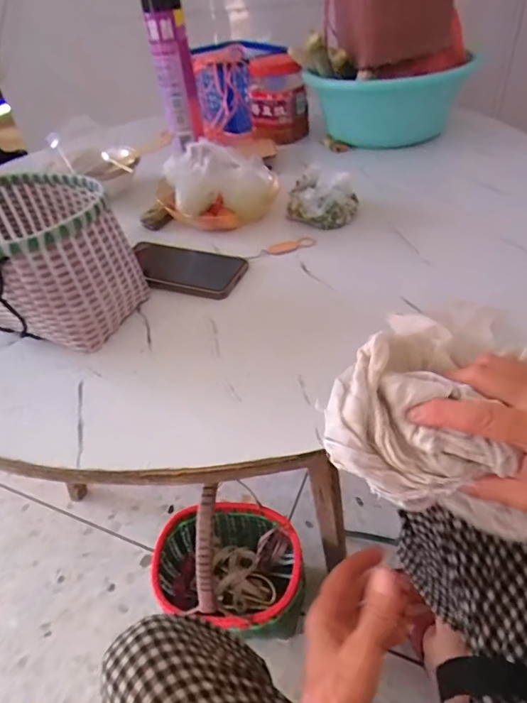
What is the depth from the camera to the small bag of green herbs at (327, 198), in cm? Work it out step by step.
Opposite edges: (287, 204), (358, 204)
Actual size across the view ~ 9.6 cm
Apparent size = 358 - 287 = 71 px
Focal length ~ 450 px
Distance from the camera = focal length * actual size / apparent size = 450 * 9.6 / 71 = 60.8 cm
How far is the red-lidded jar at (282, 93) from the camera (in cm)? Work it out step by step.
Opposite edges: (273, 54), (284, 144)
Actual size across the view ~ 18.0 cm
Apparent size = sqrt((284 - 273)**2 + (144 - 54)**2) = 91 px
Distance from the camera = focal length * actual size / apparent size = 450 * 18.0 / 91 = 89.0 cm
